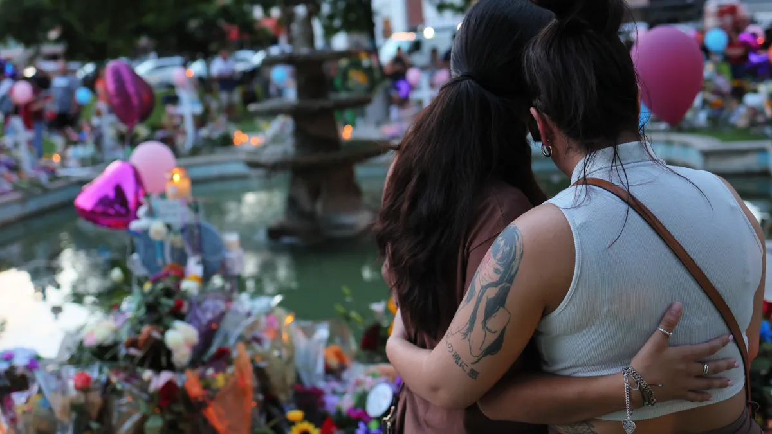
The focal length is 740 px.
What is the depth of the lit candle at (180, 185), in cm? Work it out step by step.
Edges: (178, 167), (178, 198)
Actual span ≈ 18.4 cm
Apparent span = 198 - 167 = 31 px
Distance = focal length * actual span / apparent span = 740 * 18.4 / 31 = 439.2 cm
